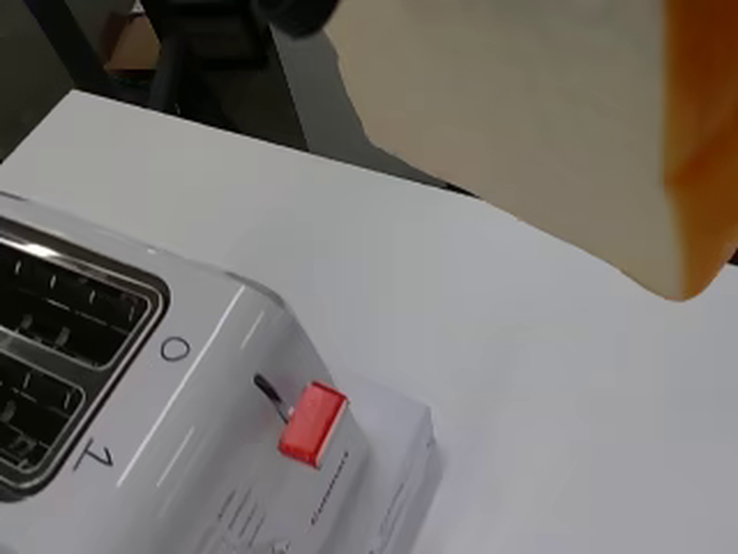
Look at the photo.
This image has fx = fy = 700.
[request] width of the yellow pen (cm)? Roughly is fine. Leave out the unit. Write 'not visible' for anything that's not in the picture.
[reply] not visible
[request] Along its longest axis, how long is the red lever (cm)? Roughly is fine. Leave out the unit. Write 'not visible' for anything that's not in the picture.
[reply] 4
